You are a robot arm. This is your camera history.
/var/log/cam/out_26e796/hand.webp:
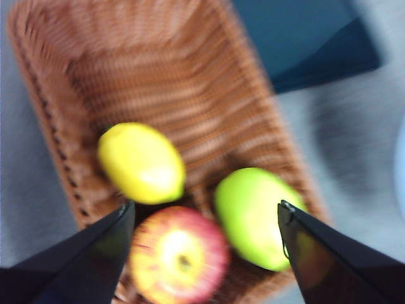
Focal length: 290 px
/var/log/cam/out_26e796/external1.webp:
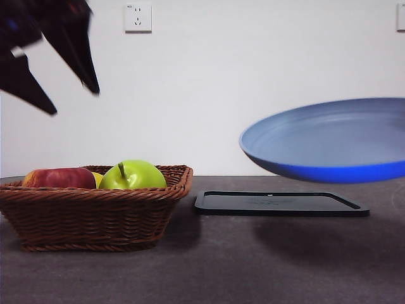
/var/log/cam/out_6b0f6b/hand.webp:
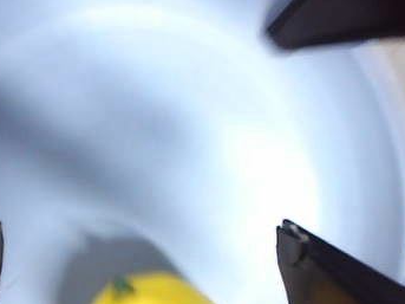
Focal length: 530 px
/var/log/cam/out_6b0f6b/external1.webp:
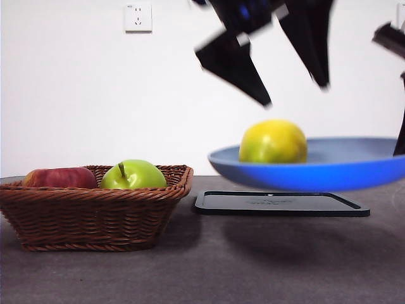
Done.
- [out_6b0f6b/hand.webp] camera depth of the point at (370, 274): 8.9cm.
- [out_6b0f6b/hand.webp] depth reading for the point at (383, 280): 8.6cm.
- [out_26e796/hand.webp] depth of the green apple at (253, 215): 23.1cm.
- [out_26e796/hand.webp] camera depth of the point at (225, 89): 30.9cm.
